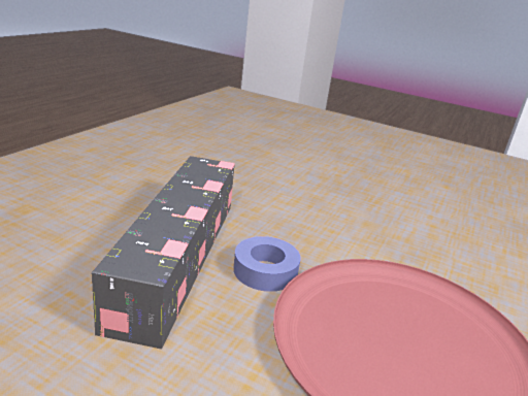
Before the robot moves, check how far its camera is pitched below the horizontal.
27 degrees
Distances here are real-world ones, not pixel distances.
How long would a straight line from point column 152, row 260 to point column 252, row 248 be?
12.0 centimetres
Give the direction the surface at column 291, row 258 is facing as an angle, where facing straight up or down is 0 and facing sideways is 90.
1 degree
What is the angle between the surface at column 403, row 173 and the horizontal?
0 degrees
